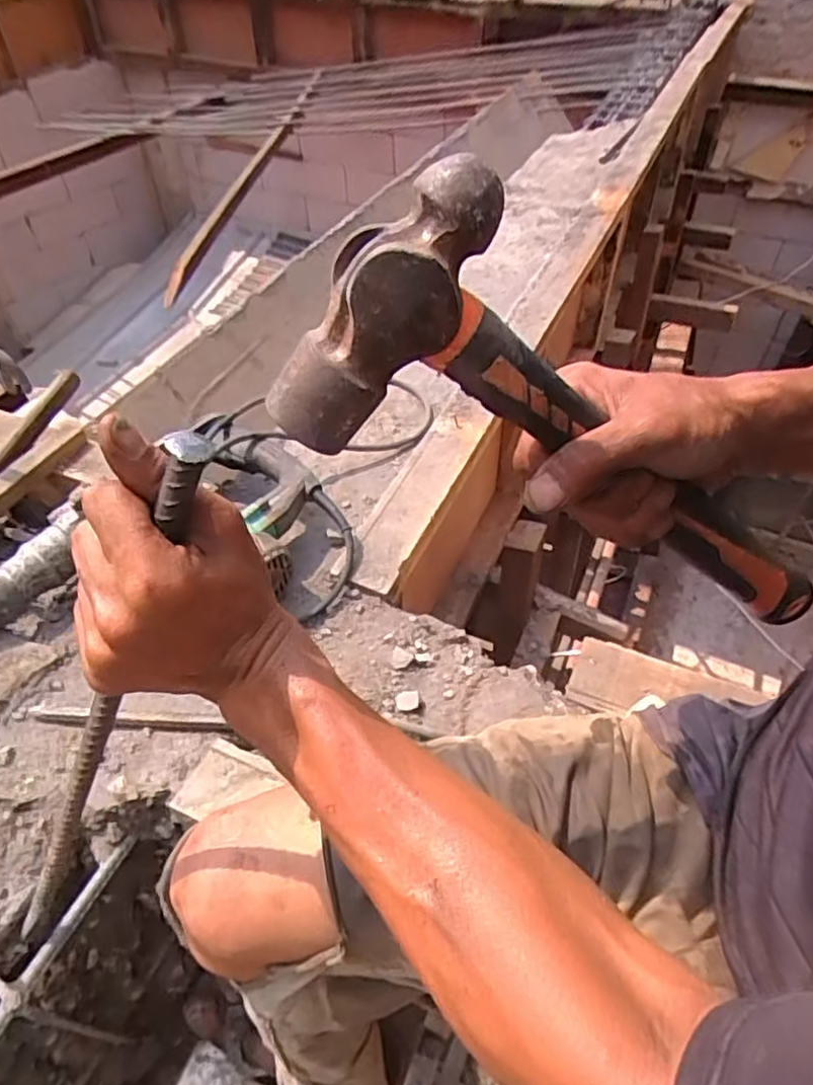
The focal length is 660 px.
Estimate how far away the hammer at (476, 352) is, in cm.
33.5
